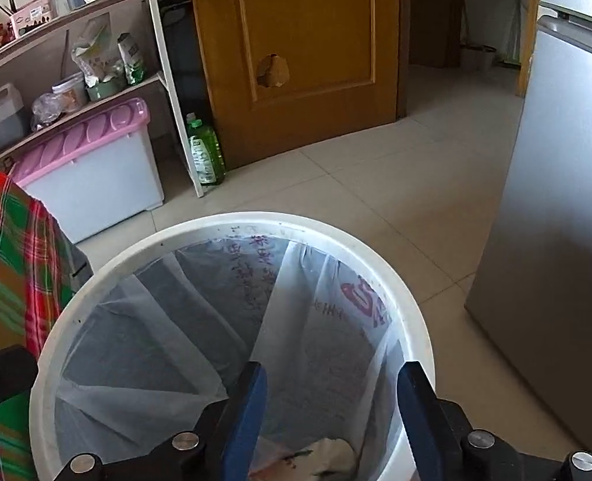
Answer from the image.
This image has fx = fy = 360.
(1) how far away is the spot at (543, 77) from the camera in this shot
(Unit: inches) No need to be exact.
Solution: The spot at (543, 77) sits about 13 inches away.
(2) how far away is the spot at (409, 467) from the camera in this shot
(Unit: inches) No need to be exact.
Solution: The spot at (409, 467) sits about 5 inches away.
(3) how far away is the spot at (400, 113) from the camera in this shot
(Unit: inches) No need to be exact.
Solution: The spot at (400, 113) sits about 58 inches away.
